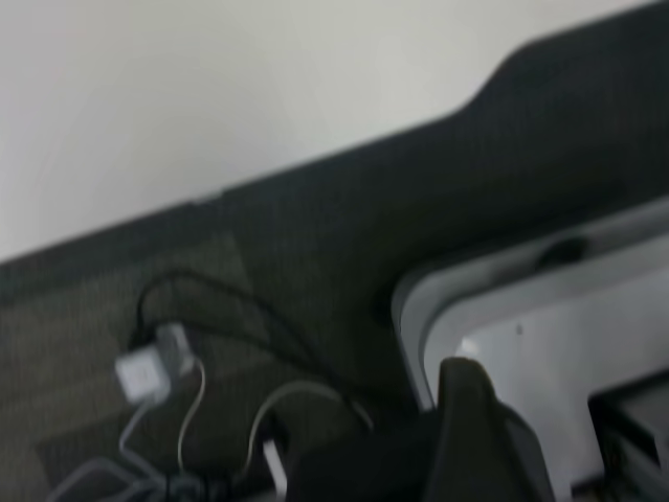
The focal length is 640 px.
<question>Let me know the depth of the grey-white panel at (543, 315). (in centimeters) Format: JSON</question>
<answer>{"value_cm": 74.6}</answer>
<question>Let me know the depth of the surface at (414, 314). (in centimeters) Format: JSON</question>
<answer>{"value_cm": 87.6}</answer>
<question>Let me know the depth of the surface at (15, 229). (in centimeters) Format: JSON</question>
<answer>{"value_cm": 40.1}</answer>
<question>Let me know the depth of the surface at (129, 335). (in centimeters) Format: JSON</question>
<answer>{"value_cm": 136.3}</answer>
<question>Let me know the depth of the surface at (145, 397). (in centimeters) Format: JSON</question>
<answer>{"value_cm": 137.6}</answer>
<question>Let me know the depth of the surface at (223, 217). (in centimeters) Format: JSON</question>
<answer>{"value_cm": 133.5}</answer>
